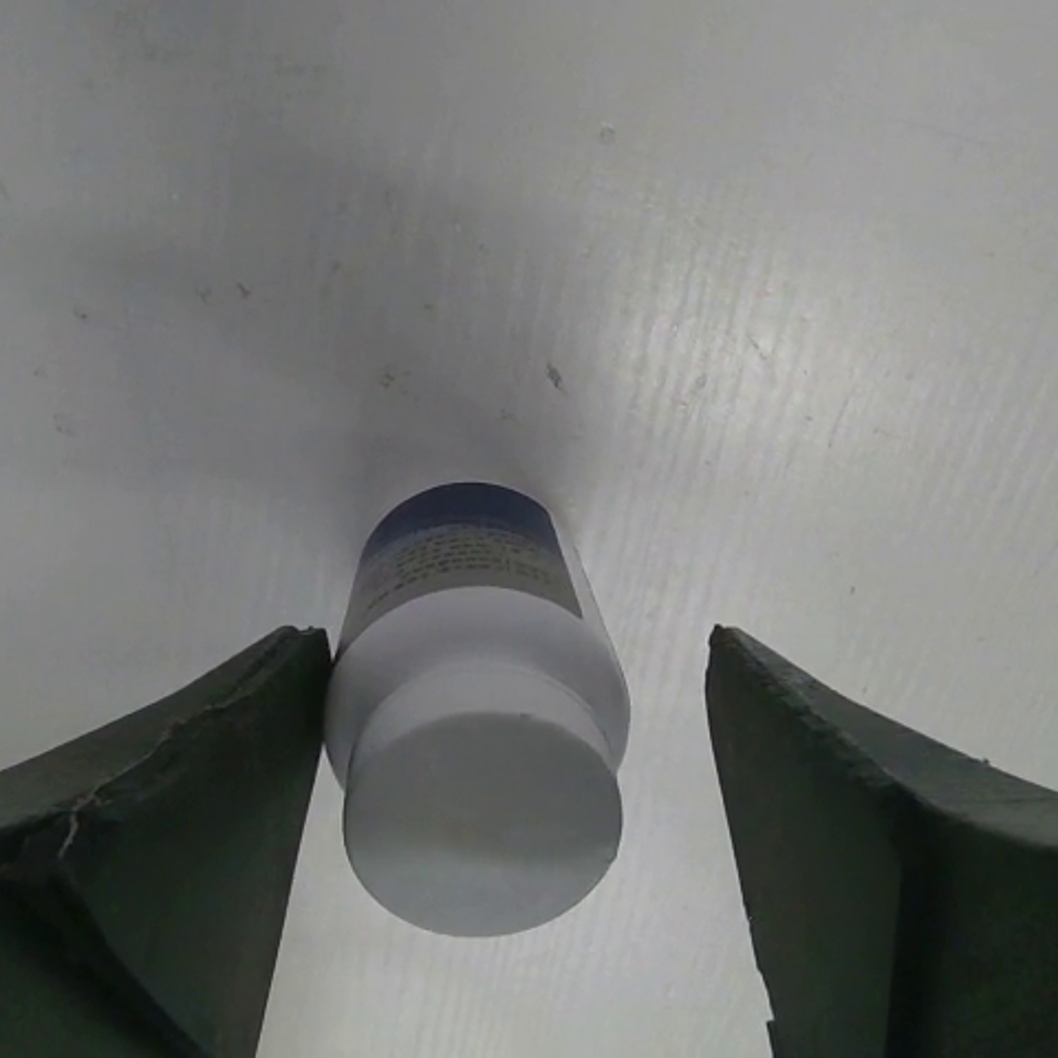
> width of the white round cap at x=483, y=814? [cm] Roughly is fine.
4 cm
